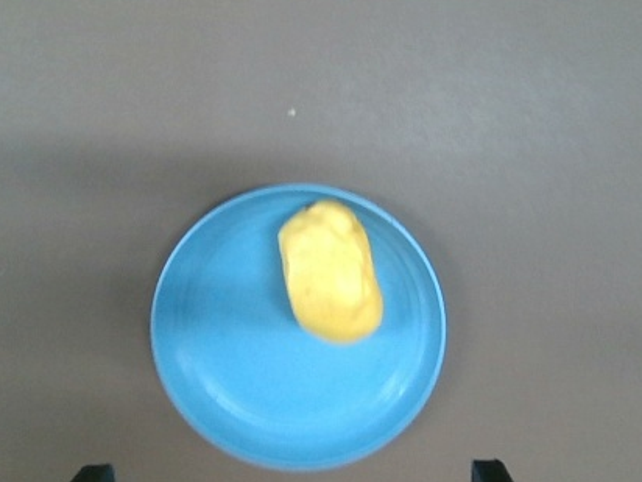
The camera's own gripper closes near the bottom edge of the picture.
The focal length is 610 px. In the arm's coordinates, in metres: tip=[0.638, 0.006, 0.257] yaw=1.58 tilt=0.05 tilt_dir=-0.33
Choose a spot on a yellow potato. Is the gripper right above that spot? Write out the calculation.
Yellow potato: at (335, 297)
Spot straight below the gripper: (318, 295)
Error right in the image ≈ 0.010 m
Error up in the image ≈ -0.001 m
Image right, in the arm's axes = (cos(yaw), sin(yaw)) = (cos(1.58), sin(1.58)) = (-0.009, 1.000)
Image up, in the arm's axes = (-sin(yaw), cos(yaw)) = (-1.000, -0.009)
Move = error right * image right + error up * image up = 0.010 * (-0.009, 1.000) + (-0.001) * (-1.000, -0.009) = (0.001, 0.010) m
Goal = tip + move = (0.638, 0.006) + (0.001, 0.010) = (0.639, 0.016) m
Length of the move = sqrt(0.001^2 + 0.010^2) = 0.010 m
Lined up (within 0.02 m)? 0.010 < 0.02, so yes
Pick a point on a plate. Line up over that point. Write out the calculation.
Plate: at (284, 398)
Spot straight below the gripper: (318, 295)
Error right in the image ≈ -0.027 m
Error up in the image ≈ -0.084 m
Image right, in the arm's axes = (cos(yaw), sin(yaw)) = (cos(1.58), sin(1.58)) = (-0.009, 1.000)
Image up, in the arm's axes = (-sin(yaw), cos(yaw)) = (-1.000, -0.009)
Move = error right * image right + error up * image up = -0.027 * (-0.009, 1.000) + (-0.084) * (-1.000, -0.009) = (0.084, -0.026) m
Goal = tip + move = (0.638, 0.006) + (0.084, -0.026) = (0.722, -0.020) m
Length of the move = sqrt(0.084^2 + (-0.026)^2) = 0.088 m
Already lined up (within 0.02 m)? 0.088 >= 0.02, so no
